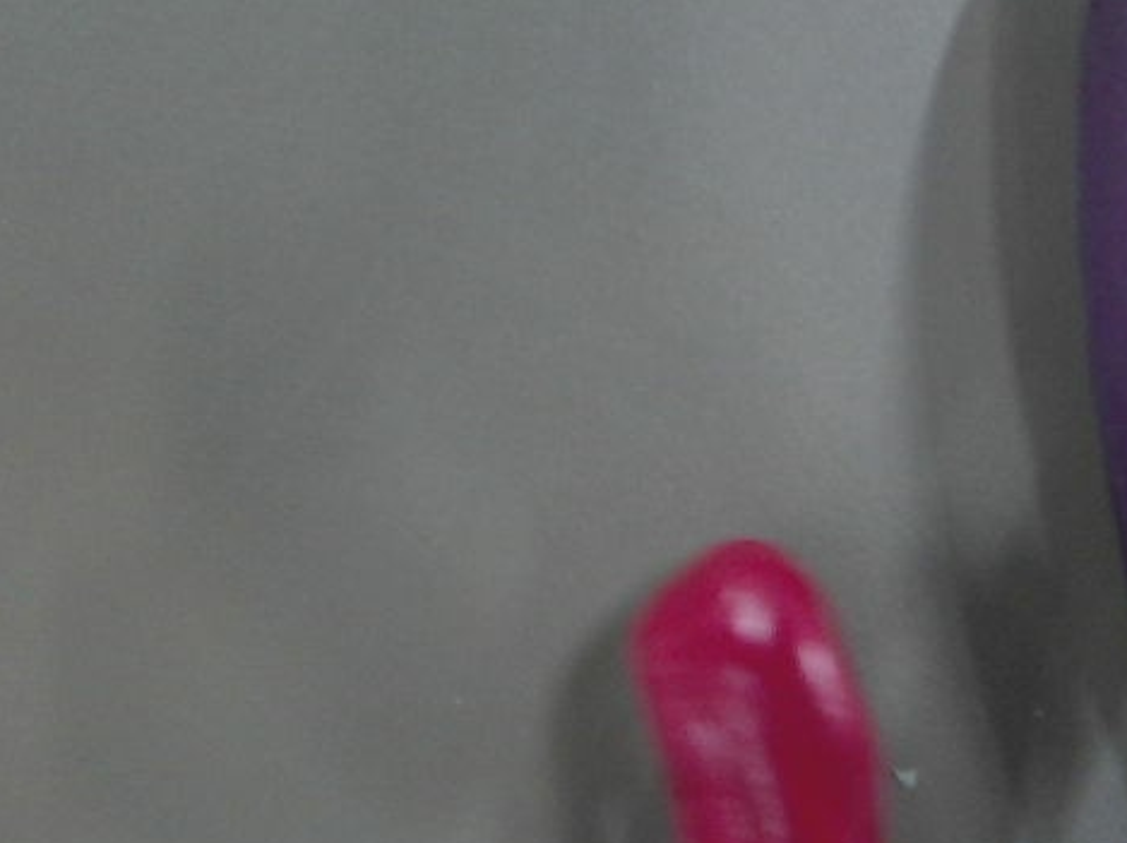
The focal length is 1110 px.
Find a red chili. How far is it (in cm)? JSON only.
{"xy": [760, 719], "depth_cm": 14.3}
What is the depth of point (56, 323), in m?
0.156
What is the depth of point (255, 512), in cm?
15.8
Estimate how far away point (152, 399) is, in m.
0.157
